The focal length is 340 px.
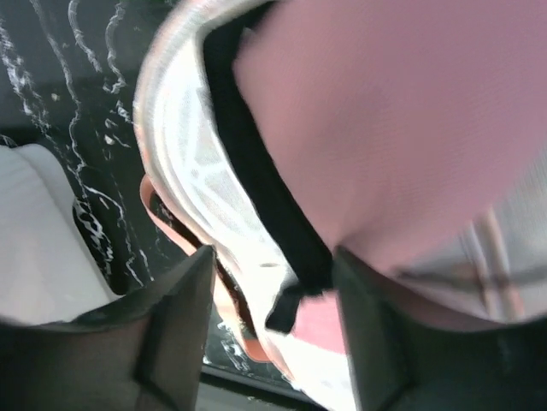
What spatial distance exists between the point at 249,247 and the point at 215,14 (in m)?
0.138

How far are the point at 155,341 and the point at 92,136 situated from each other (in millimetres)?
221

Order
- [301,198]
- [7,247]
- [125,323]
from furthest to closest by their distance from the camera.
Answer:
[7,247] → [301,198] → [125,323]

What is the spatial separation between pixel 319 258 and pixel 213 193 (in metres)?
0.083

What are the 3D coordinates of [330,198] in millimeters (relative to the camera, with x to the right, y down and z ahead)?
(26, -5, 163)

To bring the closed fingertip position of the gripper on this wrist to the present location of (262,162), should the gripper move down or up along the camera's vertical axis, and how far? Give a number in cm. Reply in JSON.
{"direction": "up", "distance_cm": 4.2}

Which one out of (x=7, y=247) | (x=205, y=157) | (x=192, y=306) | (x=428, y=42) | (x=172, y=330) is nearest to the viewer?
(x=172, y=330)

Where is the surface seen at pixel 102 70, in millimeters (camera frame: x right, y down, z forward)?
(-114, -90, 215)

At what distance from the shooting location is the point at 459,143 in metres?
0.144

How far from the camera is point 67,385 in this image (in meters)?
0.051

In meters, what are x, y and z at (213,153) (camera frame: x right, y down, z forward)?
(-0.039, -0.034, 0.203)

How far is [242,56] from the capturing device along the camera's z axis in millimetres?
148

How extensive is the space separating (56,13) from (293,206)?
0.191 m

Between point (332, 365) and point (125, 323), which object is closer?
point (125, 323)

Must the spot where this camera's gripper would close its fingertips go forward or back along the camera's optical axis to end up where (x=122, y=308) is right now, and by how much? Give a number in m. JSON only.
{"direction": "back", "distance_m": 0.069}

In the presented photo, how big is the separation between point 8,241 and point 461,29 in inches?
11.47

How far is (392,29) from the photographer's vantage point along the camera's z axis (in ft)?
0.427

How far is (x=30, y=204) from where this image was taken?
24.6 cm

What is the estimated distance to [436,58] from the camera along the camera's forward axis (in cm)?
13.2

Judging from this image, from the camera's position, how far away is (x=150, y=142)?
196 millimetres

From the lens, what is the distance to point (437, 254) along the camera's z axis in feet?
0.594

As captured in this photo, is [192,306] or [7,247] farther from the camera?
[7,247]

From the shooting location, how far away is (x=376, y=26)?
131mm

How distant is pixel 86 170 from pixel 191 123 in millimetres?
134

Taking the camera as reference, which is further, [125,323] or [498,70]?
[498,70]

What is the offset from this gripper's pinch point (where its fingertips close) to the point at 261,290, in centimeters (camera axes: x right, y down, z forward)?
(-1.0, 4.0, 9.7)

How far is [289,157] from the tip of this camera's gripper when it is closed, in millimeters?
45
